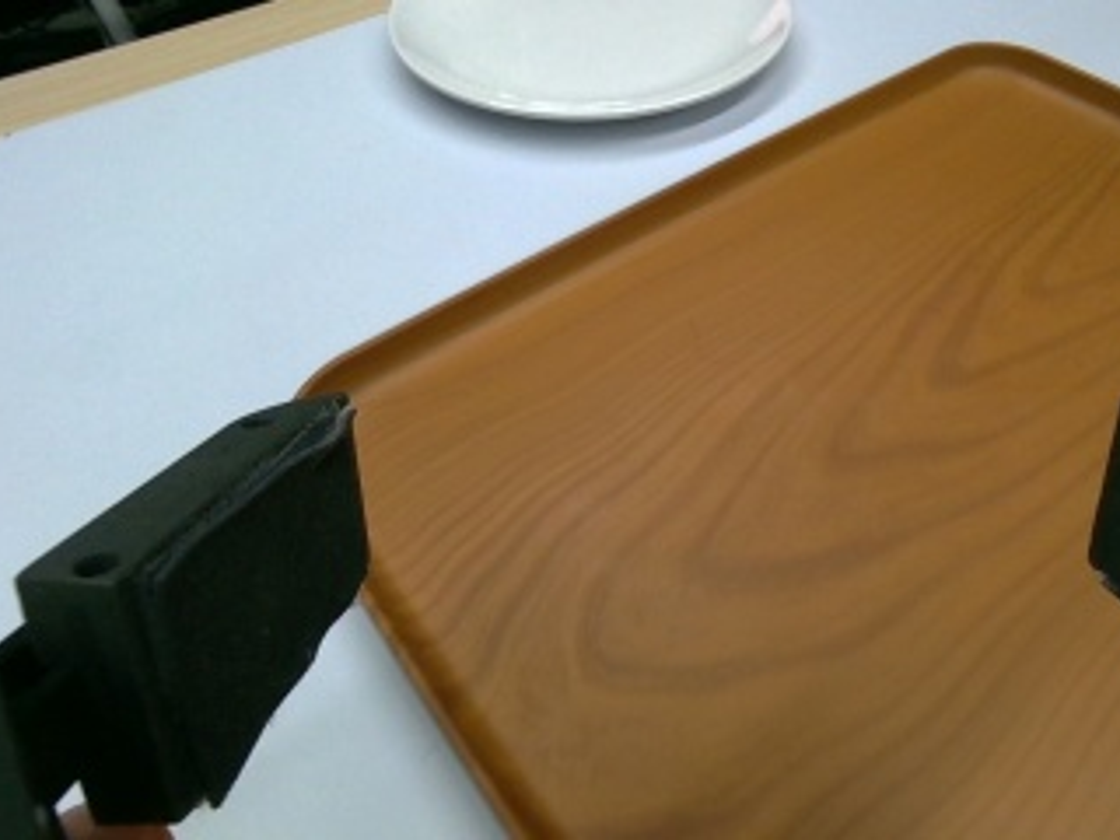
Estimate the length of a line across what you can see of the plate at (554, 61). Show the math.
Real span ≈ 17.7 cm
Opposite edges: (400, 59), (771, 59)
Apparent span = 771 - 400 = 371 px
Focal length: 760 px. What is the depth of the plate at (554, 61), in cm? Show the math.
Distance from the camera = focal length * real span / apparent span = 760 * 17.7 / 371 = 36.3 cm
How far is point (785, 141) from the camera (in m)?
0.319
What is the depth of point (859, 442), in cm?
23.4
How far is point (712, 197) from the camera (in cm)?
30.4
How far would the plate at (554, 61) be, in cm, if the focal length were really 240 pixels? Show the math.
Distance from the camera = focal length * real span / apparent span = 240 * 17.7 / 371 = 11.5 cm
